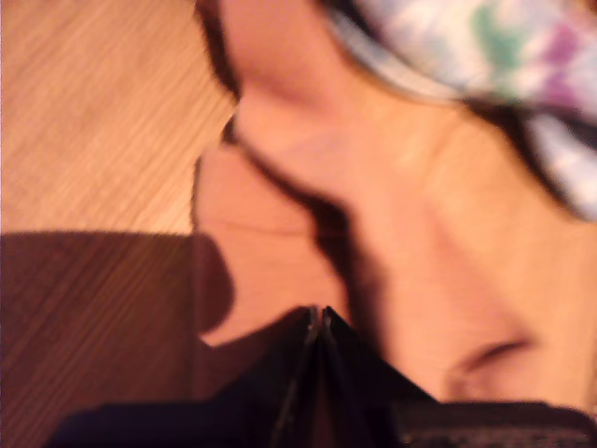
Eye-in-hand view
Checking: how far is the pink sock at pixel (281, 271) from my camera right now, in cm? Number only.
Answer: 15.1
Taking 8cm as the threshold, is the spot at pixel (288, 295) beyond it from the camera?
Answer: yes
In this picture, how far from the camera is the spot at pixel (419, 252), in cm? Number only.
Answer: 15.1
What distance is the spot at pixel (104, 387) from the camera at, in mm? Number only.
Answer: 124
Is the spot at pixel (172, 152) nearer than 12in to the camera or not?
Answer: yes
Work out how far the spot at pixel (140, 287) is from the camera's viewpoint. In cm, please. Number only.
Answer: 13.7
